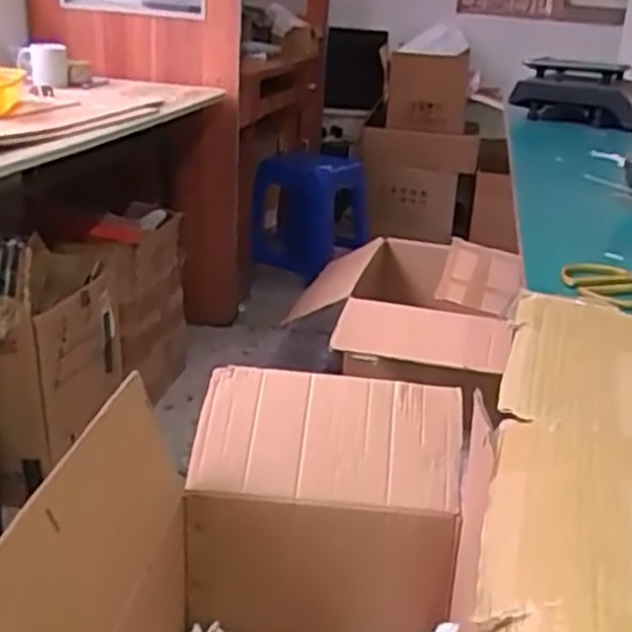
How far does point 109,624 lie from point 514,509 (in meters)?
0.75

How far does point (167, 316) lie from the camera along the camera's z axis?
6.748ft

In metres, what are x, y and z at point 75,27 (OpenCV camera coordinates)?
(-0.732, -0.881, 2.367)

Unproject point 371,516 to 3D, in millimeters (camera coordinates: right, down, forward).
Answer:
(81, 291, 1119)

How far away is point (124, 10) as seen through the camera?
2.34m

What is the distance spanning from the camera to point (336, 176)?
112.82 inches

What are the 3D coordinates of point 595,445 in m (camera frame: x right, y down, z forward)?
(0.164, 0.076, 0.444)

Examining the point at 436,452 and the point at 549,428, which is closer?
the point at 549,428

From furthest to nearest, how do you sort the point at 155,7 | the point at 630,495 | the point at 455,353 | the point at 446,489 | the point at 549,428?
1. the point at 155,7
2. the point at 455,353
3. the point at 446,489
4. the point at 549,428
5. the point at 630,495

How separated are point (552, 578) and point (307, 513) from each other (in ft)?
2.65

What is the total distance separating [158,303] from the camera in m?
1.99

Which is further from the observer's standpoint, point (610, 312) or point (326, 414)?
point (326, 414)

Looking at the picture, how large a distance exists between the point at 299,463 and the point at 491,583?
79.6cm

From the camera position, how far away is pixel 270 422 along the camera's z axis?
47.10 inches

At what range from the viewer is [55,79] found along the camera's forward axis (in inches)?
83.64

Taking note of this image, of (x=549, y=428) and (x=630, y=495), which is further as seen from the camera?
(x=549, y=428)

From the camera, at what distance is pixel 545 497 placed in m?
0.41

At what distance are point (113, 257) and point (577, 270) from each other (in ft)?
4.63

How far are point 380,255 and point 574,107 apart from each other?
78.8cm

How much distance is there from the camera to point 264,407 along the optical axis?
3.968 feet

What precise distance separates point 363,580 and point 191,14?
1.74m

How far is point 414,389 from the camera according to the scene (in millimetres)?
1230

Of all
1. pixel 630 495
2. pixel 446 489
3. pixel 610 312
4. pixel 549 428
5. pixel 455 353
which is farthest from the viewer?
pixel 455 353
